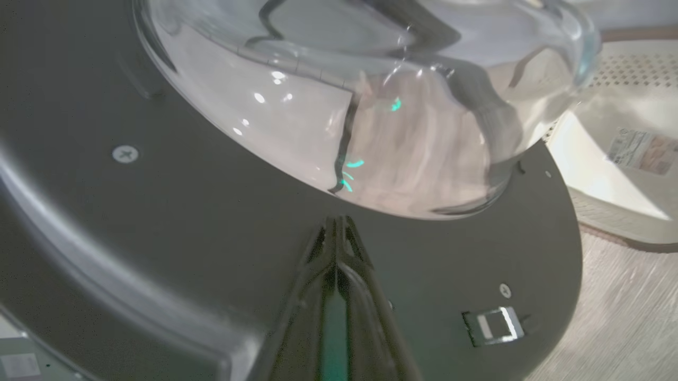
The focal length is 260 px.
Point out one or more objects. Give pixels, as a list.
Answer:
- glass bowl [371, 106]

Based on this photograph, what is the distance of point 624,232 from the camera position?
1.237ft

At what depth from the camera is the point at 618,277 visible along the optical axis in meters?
0.381
